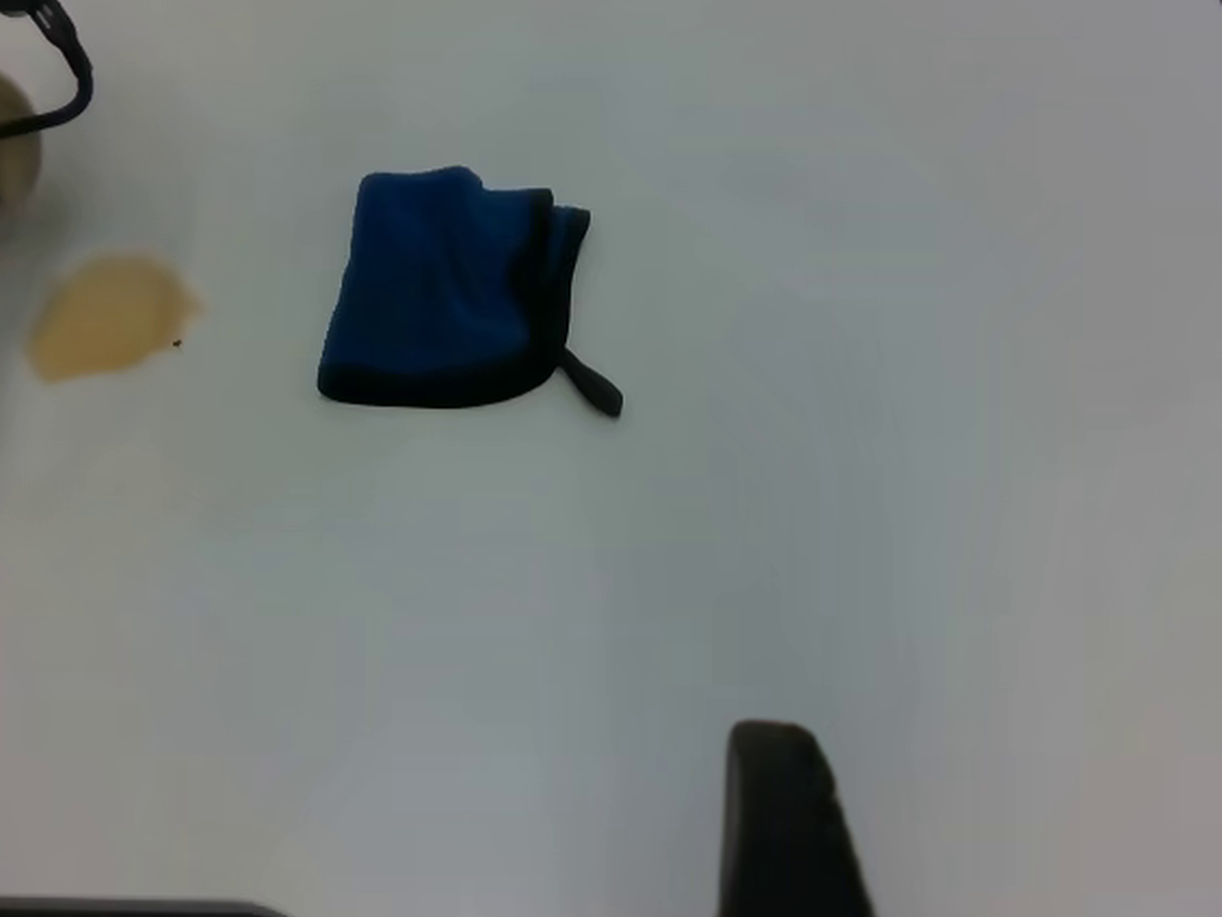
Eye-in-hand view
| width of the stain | 7.6 centimeters. |
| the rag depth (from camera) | 59.0 centimeters. |
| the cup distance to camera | 59.8 centimeters. |
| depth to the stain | 60.2 centimeters. |
